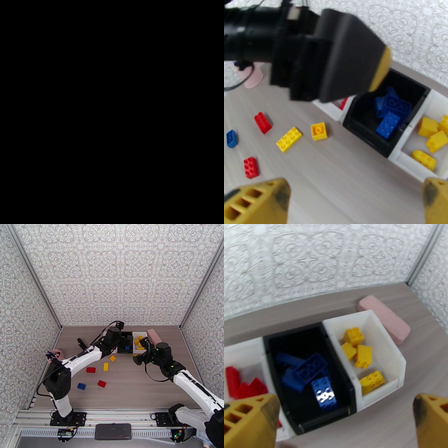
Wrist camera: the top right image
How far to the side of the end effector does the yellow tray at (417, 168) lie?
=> Right: 10.9 centimetres
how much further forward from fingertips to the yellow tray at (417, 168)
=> 12.4 centimetres
